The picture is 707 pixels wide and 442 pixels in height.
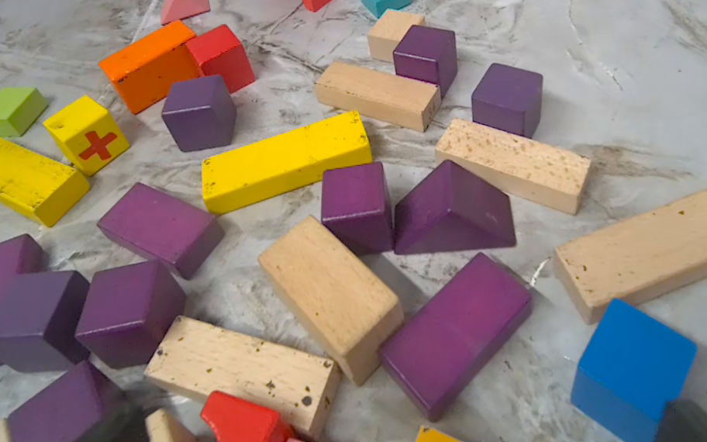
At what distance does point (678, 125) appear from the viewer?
0.851ft

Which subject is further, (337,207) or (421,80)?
(421,80)

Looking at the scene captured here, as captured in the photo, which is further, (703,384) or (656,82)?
(656,82)

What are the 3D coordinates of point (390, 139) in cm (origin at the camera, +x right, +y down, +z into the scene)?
(2.2, -4.5, 29.7)

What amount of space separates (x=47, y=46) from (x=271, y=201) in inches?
11.05

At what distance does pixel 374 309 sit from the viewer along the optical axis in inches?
8.10

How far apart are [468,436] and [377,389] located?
39 millimetres

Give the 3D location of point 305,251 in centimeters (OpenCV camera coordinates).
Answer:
(-1.9, 1.0, 22.9)

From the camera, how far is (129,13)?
1.457 ft

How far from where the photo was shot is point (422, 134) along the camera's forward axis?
294 mm

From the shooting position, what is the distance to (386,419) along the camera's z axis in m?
0.21

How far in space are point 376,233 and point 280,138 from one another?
3.46 inches

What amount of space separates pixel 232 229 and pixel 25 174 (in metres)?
0.13

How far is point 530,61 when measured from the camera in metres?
0.31

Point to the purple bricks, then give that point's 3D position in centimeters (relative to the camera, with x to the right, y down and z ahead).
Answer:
(163, 226), at (-9.3, 0.0, 27.5)

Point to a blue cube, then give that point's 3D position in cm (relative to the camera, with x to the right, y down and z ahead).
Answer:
(633,370), at (9.3, 4.5, 17.2)

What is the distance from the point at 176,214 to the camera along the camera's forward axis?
27.8cm

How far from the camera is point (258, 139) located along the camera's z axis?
0.32 metres
